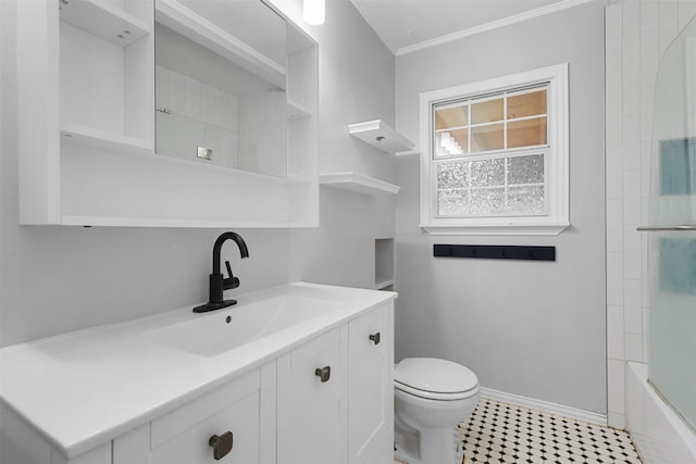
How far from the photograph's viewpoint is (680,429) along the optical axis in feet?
4.33

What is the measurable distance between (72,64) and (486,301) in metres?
2.44

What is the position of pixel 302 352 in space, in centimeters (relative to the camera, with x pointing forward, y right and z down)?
(89, -12, 32)

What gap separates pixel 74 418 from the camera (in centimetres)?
48

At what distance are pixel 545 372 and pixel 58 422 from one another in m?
2.52

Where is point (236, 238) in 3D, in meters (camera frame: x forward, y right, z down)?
(1.11, -0.37, 0.02)

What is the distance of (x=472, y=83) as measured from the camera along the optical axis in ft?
7.99

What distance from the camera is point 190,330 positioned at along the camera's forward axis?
1022mm

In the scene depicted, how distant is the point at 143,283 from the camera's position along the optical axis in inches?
39.9

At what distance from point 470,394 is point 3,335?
1.64 metres

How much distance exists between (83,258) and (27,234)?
0.13 m

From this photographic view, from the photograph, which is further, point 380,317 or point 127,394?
point 380,317

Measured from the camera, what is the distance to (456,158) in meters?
2.54

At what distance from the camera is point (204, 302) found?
47.4 inches

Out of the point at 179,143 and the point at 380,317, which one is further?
the point at 380,317

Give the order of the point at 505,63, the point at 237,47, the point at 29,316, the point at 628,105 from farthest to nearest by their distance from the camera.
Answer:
the point at 505,63, the point at 628,105, the point at 237,47, the point at 29,316

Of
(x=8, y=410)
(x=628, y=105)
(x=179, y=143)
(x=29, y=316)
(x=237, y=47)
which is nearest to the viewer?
(x=8, y=410)

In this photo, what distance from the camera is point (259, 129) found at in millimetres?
1329

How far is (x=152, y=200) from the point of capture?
41.2 inches

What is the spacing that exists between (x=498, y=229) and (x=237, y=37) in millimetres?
1945

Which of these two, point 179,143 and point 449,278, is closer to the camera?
point 179,143

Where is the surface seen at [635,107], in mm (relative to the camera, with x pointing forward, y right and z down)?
(1962, 1674, -728)

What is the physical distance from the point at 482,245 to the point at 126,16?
2.25 m
